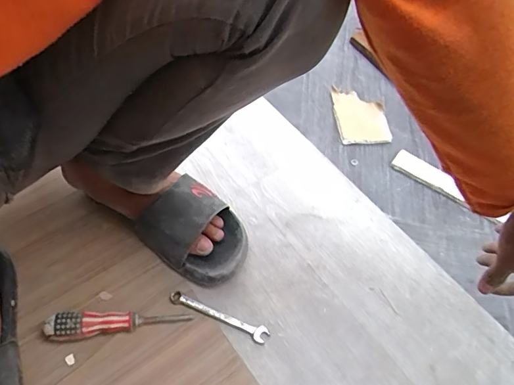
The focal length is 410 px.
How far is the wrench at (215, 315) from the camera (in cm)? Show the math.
Edge pixels: (174, 292), (268, 336)
Actual size parallel to the image plane ≈ 13.7 cm
Apparent size = √((268 - 174)² + (336 - 292)²) = 104 px
Depth = focal length · actual size / apparent size = 410 · 13.7 / 104 = 54.0 cm
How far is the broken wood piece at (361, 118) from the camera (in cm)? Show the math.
Edge pixels: (332, 86), (391, 141)
Actual size parallel to the image plane ≈ 14.4 cm
Apparent size = √((391 - 332)² + (141 - 86)²) = 81 px
Depth = focal length · actual size / apparent size = 410 · 14.4 / 81 = 72.9 cm
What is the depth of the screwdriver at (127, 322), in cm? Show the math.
Edge pixels: (45, 321), (192, 320)
Actual size parallel to the image plane ≈ 18.2 cm
Apparent size = √((192 - 45)² + (321 - 320)²) = 147 px
Depth = focal length · actual size / apparent size = 410 · 18.2 / 147 = 50.8 cm
